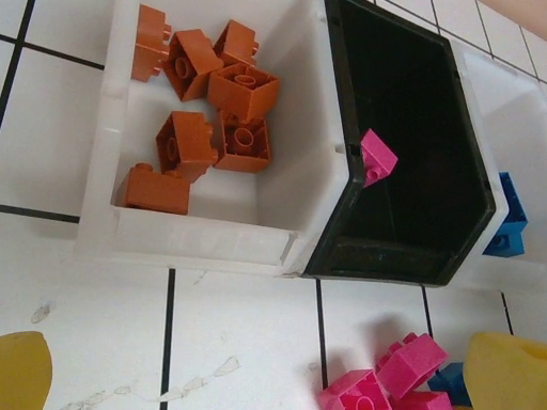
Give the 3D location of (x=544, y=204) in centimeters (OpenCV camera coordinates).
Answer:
(22.1, -0.1, 35.5)

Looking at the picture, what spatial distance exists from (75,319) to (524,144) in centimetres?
37.7

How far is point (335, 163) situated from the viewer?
214 mm

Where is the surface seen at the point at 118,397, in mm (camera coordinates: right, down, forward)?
(-74, 92, 197)

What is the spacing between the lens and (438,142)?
305 mm

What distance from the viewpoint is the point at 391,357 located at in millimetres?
265

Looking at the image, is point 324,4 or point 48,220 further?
point 324,4

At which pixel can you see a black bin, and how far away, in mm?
[380, 261], 262 mm

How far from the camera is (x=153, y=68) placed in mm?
249

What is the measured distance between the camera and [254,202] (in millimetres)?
271

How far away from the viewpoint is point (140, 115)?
0.829 feet

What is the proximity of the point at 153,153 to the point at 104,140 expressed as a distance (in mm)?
86

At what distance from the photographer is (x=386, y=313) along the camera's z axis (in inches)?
11.93

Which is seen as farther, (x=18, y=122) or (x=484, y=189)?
(x=484, y=189)

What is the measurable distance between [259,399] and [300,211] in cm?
10.6

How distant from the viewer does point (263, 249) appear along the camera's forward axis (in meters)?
0.222

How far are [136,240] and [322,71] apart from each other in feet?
0.444
